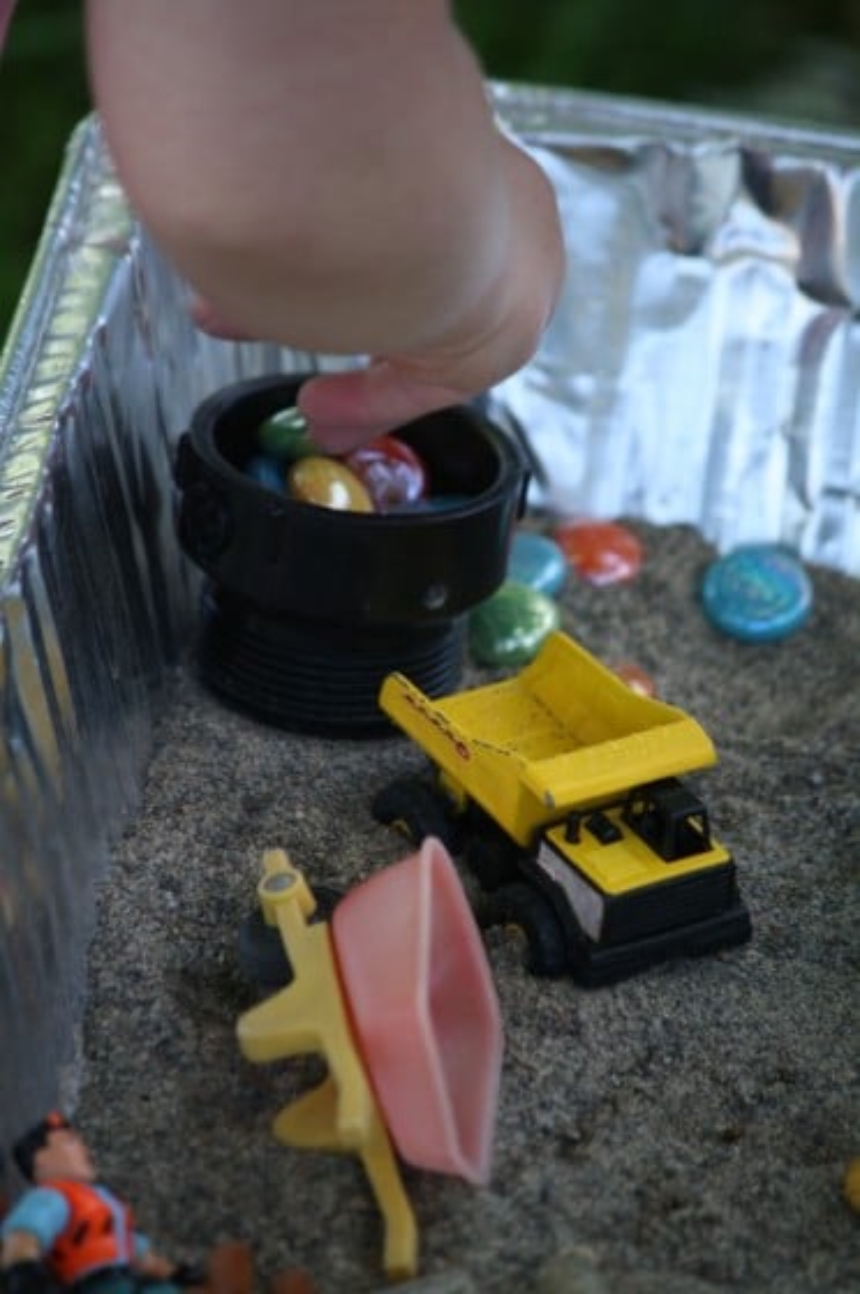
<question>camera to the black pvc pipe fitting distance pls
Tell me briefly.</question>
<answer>588 mm, roughly.</answer>
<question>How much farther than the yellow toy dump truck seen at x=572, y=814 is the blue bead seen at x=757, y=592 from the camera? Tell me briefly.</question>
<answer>Approximately 123 mm.</answer>
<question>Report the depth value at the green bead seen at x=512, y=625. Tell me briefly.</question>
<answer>I'd estimate 649 mm.</answer>
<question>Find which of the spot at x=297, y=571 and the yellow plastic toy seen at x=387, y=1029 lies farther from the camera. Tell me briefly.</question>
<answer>Probably the spot at x=297, y=571.</answer>
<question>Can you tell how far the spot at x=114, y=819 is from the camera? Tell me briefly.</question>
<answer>The camera is 570 mm from the spot at x=114, y=819.</answer>
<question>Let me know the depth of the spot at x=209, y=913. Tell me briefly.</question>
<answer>About 556 mm from the camera.</answer>
